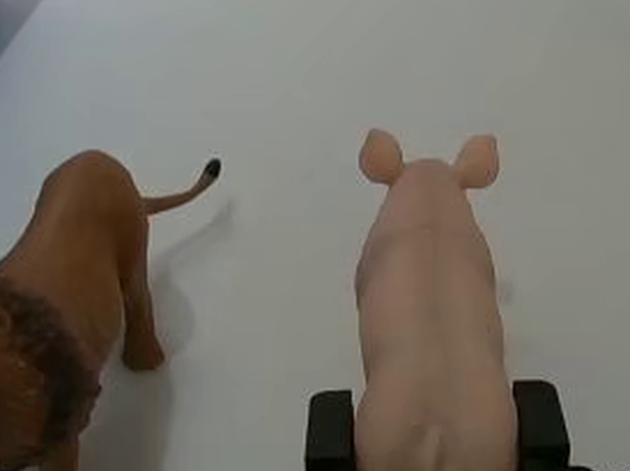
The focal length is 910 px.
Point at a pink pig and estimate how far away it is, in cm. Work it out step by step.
Position in the image: (424, 327)
Opposite edges: (360, 345), (505, 343)
Span in pixels = √((505 - 360)² + (345 - 343)²) = 145 px
Real span ≈ 2.7 cm
Depth = focal length × real span / span in pixels = 910 × 2.7 / 145 = 16.9 cm
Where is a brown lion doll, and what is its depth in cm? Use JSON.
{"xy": [1, 350], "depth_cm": 14.4}
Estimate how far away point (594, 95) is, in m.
0.30
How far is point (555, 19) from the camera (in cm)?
33.1
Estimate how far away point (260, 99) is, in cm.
29.1
